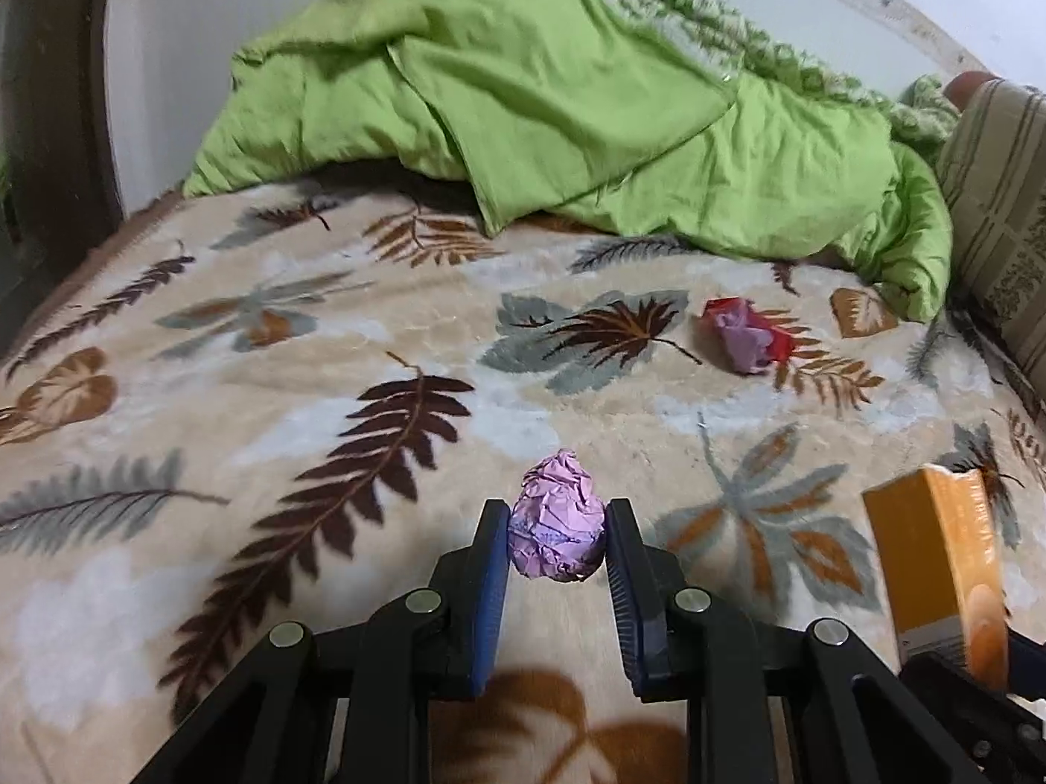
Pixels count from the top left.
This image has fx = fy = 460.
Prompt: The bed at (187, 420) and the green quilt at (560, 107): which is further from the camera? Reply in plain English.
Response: From the camera's viewpoint, the farther of the bed at (187, 420) and the green quilt at (560, 107) is the green quilt.

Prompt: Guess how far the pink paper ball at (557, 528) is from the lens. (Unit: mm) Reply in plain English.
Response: The pink paper ball at (557, 528) appears at a camera distance of 109 millimetres.

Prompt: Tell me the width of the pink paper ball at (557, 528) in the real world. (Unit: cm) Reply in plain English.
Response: Measured across, the pink paper ball at (557, 528) comes to 2.4 centimetres.

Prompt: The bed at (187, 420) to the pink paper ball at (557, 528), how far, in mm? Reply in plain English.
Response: A straight line from the bed at (187, 420) to the pink paper ball at (557, 528) would be 232 millimetres long.

